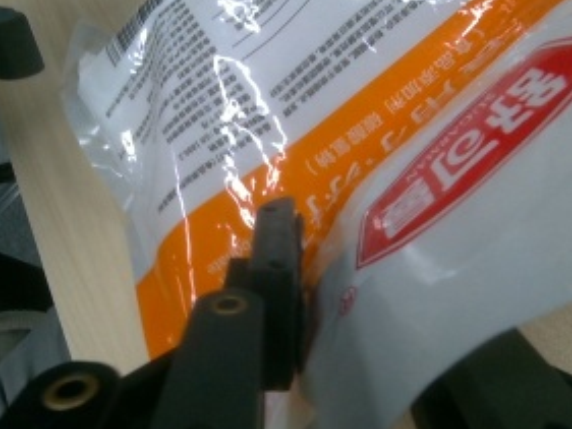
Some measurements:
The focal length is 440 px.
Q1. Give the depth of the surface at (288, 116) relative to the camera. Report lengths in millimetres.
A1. 122 millimetres

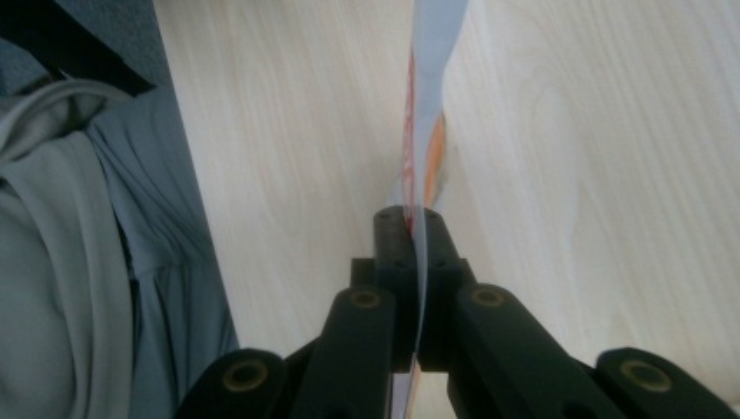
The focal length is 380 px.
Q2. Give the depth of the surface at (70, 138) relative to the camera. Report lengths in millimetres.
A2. 351 millimetres

